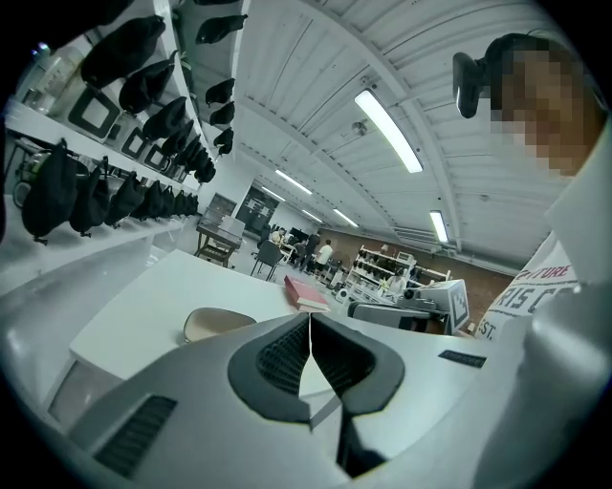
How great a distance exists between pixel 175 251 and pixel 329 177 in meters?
3.569

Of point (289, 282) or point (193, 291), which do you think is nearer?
point (193, 291)

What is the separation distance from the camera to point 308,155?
295.2 cm

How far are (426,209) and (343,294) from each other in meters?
2.935

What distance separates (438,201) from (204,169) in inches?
144.23

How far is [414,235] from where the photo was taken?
3458 mm

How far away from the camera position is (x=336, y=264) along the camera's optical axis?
15.064 ft

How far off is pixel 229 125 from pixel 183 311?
1.741m

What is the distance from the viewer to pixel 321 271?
460.7cm

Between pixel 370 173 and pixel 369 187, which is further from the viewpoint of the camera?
pixel 369 187

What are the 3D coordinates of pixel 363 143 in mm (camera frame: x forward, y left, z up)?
(1960, -915, 1598)

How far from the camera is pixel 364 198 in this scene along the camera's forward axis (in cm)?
323.1

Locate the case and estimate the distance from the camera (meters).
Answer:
(215, 323), 0.262 meters

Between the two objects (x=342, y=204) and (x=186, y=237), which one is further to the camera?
(x=342, y=204)

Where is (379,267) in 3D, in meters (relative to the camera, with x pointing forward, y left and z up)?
(3.933, -2.115, -0.729)

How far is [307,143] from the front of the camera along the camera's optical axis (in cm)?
241.0

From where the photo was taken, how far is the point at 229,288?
505mm

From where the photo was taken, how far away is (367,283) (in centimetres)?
402.7
